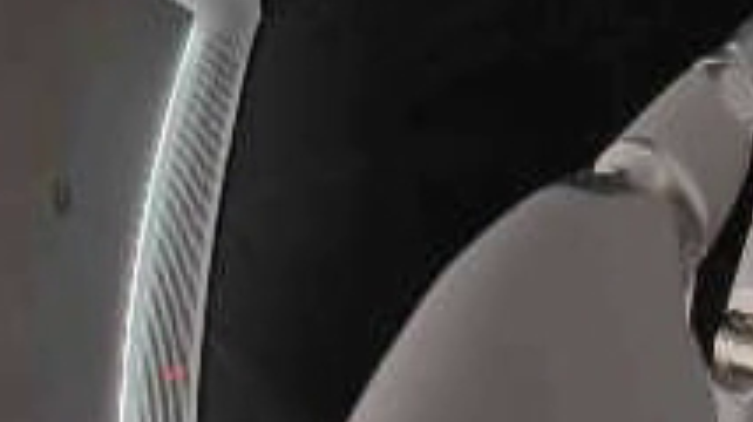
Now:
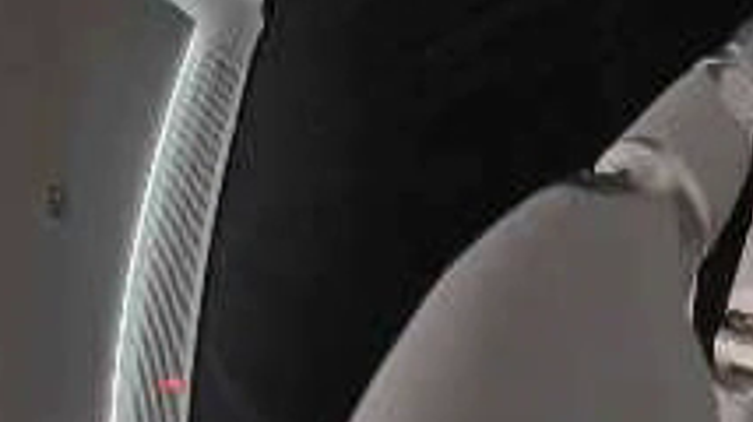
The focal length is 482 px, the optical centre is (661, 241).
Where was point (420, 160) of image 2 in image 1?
[423, 138]
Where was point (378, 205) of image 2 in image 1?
[382, 186]
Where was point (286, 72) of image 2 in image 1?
[286, 62]
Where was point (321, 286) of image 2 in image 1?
[327, 270]
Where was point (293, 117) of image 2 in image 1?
[295, 106]
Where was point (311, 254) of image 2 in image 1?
[316, 240]
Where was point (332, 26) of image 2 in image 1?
[331, 14]
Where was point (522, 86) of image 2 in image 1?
[522, 60]
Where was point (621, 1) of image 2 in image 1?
out of view
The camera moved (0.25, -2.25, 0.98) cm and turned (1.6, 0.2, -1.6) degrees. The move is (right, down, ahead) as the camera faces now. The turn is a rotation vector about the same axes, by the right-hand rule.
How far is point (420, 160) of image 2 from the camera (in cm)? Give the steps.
In image 1: (423, 138)
Lens distortion: too large to triangulate
Estimated depth ≈ 84.4 cm
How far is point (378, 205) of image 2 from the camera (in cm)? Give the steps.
In image 1: (382, 186)
Lens distortion: too large to triangulate
Estimated depth ≈ 86.0 cm
